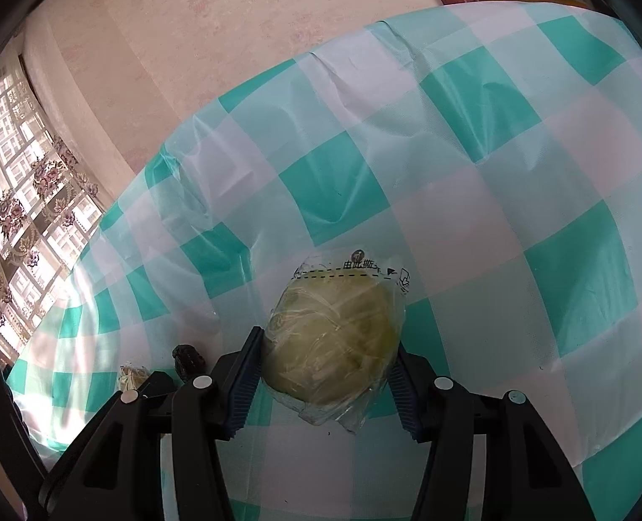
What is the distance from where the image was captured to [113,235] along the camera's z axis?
0.680 feet

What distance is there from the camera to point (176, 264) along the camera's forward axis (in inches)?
8.07

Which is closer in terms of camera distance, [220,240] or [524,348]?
[524,348]

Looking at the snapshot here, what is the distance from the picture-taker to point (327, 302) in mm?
91

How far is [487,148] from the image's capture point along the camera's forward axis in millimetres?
112

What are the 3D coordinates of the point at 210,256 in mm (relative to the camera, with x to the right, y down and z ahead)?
(-91, -4, 200)

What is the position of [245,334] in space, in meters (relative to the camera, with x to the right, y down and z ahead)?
(-0.060, 0.058, 0.194)

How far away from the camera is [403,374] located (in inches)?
3.16

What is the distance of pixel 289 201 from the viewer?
0.170m

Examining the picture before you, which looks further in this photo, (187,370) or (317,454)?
(187,370)

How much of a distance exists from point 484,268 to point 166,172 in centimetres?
22.0

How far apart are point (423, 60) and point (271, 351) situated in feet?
0.553

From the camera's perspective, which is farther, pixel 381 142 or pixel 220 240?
pixel 220 240

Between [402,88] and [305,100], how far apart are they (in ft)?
0.194

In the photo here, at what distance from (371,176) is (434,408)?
0.127m

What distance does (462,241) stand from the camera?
0.120 metres

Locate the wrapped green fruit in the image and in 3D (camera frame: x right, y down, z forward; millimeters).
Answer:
[334,343], at (4, 27, 81)

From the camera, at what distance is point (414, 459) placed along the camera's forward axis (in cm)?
8.8
